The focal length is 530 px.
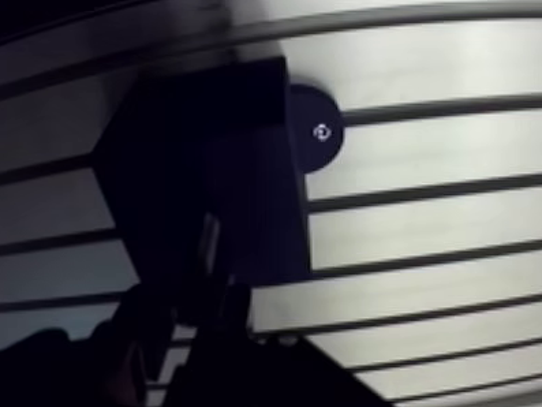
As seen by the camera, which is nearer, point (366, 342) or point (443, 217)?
point (443, 217)

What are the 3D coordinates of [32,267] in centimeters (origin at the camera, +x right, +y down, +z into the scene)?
(-15.5, 3.9, 31.3)

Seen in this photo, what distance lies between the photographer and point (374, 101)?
0.246 metres

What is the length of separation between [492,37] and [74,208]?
240 millimetres

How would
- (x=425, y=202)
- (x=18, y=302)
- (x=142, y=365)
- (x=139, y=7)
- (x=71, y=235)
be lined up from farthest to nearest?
1. (x=18, y=302)
2. (x=71, y=235)
3. (x=425, y=202)
4. (x=139, y=7)
5. (x=142, y=365)

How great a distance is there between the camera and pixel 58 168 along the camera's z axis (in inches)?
10.82

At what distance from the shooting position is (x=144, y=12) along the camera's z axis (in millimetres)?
223

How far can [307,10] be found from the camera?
0.728 feet

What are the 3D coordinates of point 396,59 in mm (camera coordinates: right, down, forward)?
(58, -68, 234)

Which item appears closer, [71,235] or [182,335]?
[71,235]

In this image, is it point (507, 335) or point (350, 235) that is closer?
point (350, 235)

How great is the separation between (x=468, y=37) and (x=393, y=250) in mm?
132

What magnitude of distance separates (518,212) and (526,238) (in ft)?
0.075

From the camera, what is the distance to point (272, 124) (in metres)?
0.180

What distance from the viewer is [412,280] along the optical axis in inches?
12.40

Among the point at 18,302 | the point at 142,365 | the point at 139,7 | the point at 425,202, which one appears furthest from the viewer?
the point at 18,302

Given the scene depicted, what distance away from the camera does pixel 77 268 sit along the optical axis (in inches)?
12.31

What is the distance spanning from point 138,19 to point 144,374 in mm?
160

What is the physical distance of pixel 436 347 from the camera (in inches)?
13.89

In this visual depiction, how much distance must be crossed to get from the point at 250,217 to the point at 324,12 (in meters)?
0.098

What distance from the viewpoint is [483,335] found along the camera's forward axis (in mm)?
346

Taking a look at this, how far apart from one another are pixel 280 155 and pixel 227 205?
3.1cm

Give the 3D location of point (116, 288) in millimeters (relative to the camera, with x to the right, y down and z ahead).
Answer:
(-99, 54, 321)
